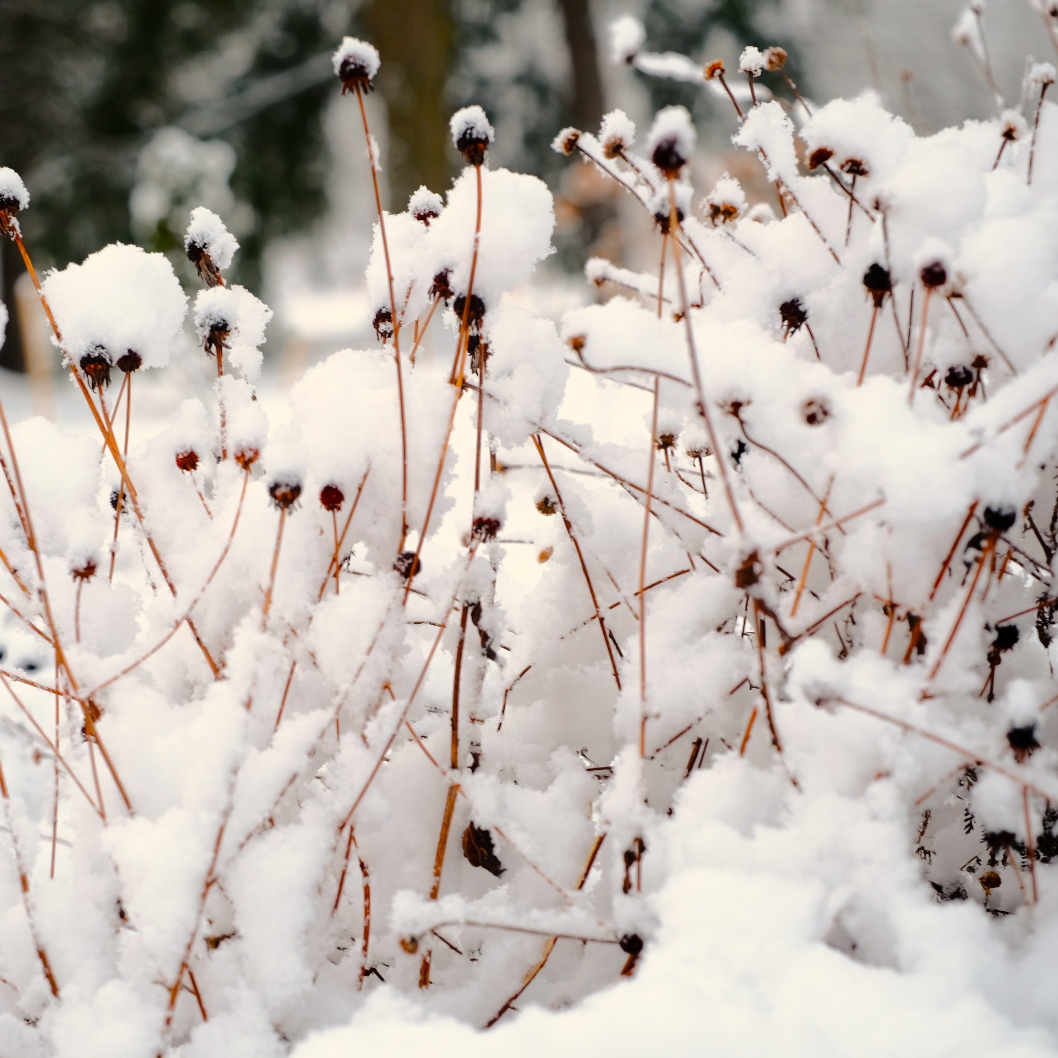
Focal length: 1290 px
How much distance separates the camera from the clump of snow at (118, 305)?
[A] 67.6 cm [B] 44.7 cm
A
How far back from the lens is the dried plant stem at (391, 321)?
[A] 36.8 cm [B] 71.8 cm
B
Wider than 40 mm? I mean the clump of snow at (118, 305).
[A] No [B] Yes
B
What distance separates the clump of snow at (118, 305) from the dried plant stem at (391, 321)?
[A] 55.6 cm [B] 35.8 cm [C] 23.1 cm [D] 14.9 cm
D
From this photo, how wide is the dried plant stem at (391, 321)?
0.3 cm
